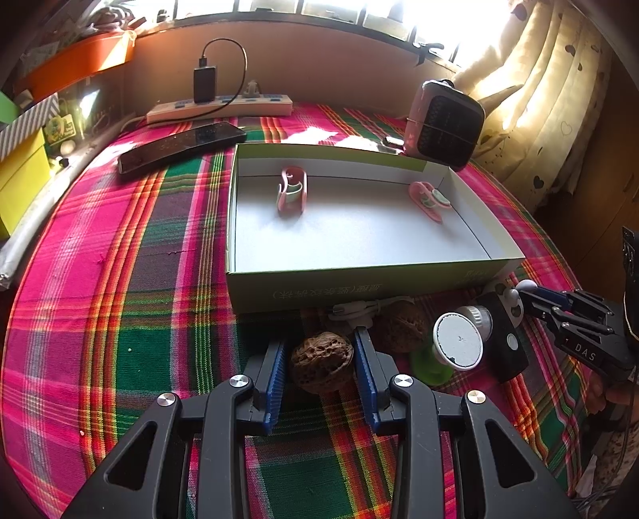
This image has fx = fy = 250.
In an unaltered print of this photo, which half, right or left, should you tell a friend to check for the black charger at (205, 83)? left
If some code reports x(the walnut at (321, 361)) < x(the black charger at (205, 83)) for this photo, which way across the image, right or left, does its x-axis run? left
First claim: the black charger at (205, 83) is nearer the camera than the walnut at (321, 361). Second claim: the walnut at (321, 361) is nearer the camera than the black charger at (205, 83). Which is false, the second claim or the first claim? the first claim
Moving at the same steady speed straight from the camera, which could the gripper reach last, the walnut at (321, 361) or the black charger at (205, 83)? the black charger
